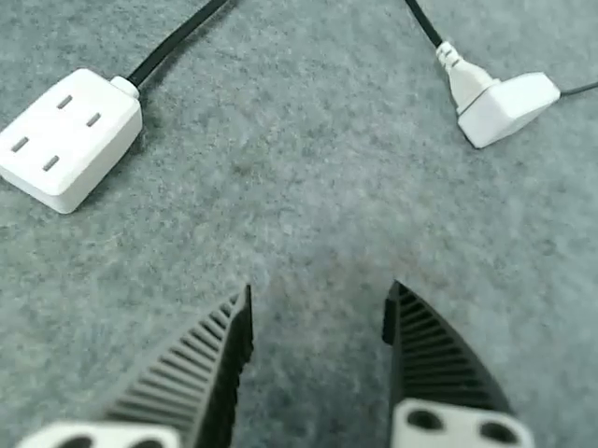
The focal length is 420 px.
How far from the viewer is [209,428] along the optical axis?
0.08 m

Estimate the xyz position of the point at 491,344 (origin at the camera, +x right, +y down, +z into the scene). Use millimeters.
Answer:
(81, 49, 170)

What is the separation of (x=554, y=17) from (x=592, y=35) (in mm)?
29

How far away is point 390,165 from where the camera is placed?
0.18 meters

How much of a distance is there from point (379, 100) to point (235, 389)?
14.3 centimetres

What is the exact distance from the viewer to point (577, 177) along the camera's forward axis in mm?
212

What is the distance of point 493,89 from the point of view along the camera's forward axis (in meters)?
0.19

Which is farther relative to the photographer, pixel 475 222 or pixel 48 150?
pixel 475 222

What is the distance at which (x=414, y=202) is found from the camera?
0.18 metres

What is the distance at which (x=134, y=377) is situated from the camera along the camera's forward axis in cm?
8.8

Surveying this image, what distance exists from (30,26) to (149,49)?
0.04 m

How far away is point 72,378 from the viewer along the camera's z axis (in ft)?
0.43

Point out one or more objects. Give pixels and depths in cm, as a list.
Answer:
- white outlet block (65, 140): 13.4 cm

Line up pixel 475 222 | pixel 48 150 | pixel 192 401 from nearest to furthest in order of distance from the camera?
pixel 192 401, pixel 48 150, pixel 475 222

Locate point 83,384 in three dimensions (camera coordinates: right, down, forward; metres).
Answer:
(-0.064, 0.050, 0.131)

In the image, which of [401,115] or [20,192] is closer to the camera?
[20,192]

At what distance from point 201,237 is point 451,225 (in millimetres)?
107

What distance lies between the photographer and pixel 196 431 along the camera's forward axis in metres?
0.07
